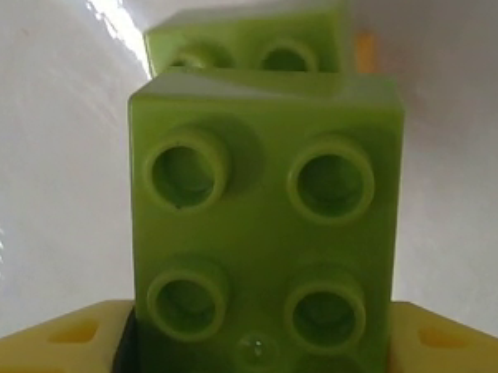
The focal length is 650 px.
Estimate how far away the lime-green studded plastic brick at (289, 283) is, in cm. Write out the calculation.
Physical span ≈ 3.1 cm
Opposite edges: (136, 283), (391, 283)
Span in the image = 391 - 136 = 255 px
Depth = focal length · physical span / span in the image = 650 · 3.1 / 255 = 7.9 cm
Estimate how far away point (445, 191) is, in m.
0.162
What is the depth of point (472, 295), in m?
0.169
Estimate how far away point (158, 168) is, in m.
0.075
